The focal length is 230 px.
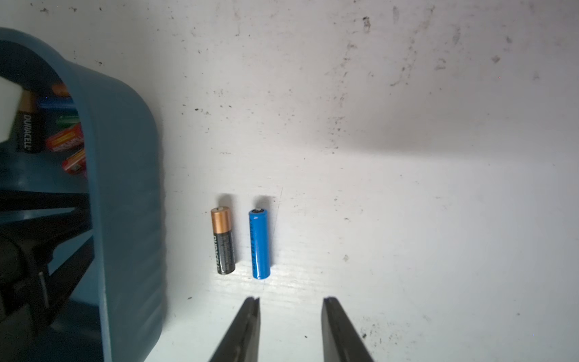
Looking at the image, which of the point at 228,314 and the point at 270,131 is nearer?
the point at 270,131

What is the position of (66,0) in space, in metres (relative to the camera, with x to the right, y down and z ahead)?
(-0.165, -0.124, 0.165)

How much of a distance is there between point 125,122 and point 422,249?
209 mm

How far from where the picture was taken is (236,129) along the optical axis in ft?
0.54

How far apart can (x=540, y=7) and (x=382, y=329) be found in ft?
0.71

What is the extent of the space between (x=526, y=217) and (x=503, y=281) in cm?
4.3

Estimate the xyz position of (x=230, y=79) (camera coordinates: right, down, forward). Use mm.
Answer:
(-41, -66, 160)

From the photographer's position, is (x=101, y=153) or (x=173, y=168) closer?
(x=101, y=153)

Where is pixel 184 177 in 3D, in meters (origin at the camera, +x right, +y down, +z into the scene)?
(-0.083, -0.002, 0.177)

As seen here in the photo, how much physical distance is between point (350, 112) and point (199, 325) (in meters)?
0.21

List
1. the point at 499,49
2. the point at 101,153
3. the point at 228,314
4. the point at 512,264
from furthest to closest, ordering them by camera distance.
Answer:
1. the point at 228,314
2. the point at 512,264
3. the point at 499,49
4. the point at 101,153

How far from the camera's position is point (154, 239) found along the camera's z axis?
6.79 inches

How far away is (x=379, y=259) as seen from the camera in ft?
0.55

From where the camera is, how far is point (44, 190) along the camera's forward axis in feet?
0.64

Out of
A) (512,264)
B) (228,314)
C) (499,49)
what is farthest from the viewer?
(228,314)

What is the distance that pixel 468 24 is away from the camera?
13.7 centimetres

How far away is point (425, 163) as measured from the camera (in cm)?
15.4

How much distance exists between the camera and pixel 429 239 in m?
0.16

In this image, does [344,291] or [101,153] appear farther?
[344,291]

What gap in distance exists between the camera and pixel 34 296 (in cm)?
13.2

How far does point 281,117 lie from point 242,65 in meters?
0.04

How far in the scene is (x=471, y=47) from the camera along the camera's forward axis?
0.14 meters

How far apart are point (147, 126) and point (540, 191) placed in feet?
0.86
